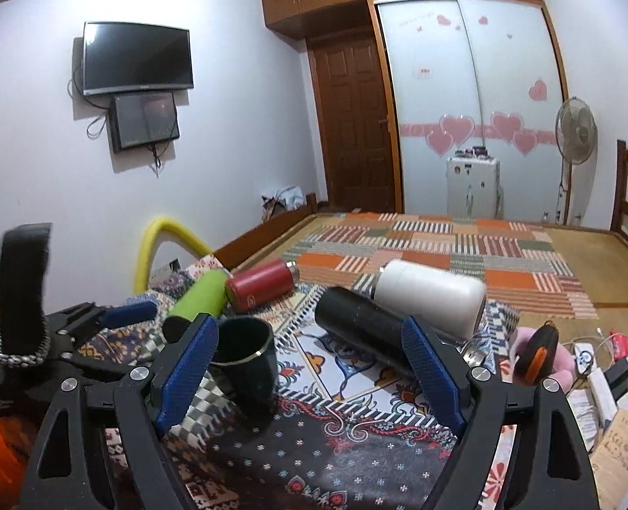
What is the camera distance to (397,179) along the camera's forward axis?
2.104 m

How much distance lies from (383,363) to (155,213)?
4.689 feet

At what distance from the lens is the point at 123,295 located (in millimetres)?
1153

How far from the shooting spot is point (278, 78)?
221.0 cm

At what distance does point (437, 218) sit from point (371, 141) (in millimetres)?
1647

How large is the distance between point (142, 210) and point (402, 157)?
1.907 m

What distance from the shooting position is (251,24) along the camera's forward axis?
68.01 inches

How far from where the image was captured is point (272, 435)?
219 millimetres

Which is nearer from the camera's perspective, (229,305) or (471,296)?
(471,296)

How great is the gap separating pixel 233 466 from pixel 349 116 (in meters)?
2.970

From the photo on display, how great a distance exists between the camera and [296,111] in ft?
8.339

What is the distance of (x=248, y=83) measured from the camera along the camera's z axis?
6.073ft

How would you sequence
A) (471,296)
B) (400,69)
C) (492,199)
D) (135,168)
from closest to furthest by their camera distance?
(471,296) < (135,168) < (492,199) < (400,69)

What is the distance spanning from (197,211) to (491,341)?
5.453 ft

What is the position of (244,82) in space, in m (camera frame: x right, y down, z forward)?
(-0.548, -1.377, 1.811)

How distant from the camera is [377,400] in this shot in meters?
0.249

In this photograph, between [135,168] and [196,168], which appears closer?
[135,168]

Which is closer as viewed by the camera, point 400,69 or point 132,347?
point 132,347

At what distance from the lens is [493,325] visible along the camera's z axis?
310mm

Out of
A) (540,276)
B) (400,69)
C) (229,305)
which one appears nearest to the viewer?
(229,305)

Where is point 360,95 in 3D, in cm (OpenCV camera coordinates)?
(49.4, -164.1, 245.0)

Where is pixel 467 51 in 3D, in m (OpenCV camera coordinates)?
(1.189, -1.542, 1.393)

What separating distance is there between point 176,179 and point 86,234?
64.2 cm
